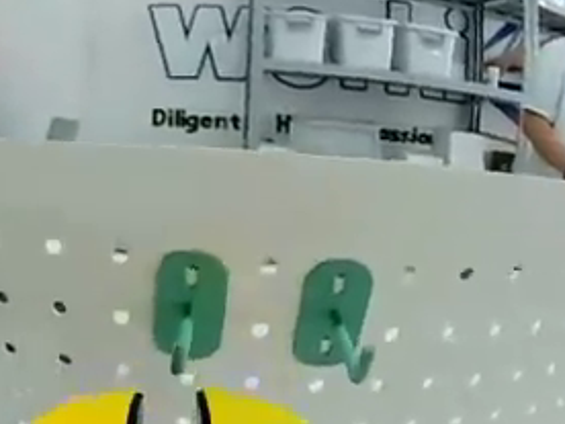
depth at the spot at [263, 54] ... 1.9 metres
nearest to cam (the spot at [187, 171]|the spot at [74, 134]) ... the spot at [187, 171]
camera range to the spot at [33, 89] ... 2.1 metres
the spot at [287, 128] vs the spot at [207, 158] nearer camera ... the spot at [207, 158]
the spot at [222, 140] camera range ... 2.5 metres
